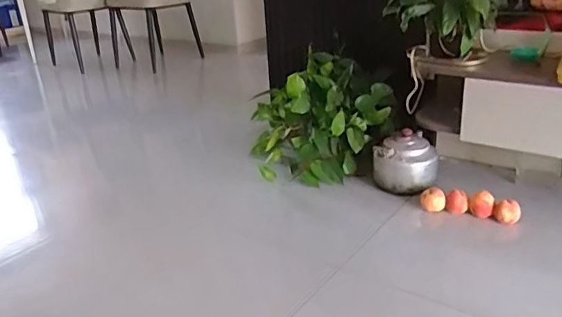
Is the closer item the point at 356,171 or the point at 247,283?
the point at 247,283

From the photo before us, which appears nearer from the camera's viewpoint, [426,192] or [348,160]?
[426,192]

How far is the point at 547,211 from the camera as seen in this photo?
1452mm

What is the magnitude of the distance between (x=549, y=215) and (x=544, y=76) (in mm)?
375

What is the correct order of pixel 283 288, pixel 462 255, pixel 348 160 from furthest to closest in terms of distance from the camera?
pixel 348 160, pixel 283 288, pixel 462 255

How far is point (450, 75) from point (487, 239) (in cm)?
49.0

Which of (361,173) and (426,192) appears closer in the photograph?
(426,192)

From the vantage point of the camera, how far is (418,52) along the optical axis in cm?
161.8

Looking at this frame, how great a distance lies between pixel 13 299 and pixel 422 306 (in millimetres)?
1147

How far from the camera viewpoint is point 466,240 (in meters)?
1.428

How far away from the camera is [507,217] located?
1431 mm

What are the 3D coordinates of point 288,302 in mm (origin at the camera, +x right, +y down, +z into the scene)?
(21, 416, 1528)

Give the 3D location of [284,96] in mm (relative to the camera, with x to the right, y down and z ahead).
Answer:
(13, -215, 1839)

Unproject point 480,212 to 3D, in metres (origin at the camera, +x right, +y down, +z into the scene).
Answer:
(0.558, 0.150, 1.471)

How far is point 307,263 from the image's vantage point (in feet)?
5.081

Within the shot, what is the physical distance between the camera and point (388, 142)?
163.4 centimetres

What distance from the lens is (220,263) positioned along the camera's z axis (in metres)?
1.579

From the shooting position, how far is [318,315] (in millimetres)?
1190

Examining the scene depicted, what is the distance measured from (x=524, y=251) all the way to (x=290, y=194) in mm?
687

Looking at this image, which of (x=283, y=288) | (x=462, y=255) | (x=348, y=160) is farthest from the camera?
(x=348, y=160)

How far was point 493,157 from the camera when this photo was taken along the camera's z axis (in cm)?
173.3

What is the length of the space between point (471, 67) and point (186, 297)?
3.471 ft

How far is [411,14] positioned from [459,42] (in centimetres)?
15.7
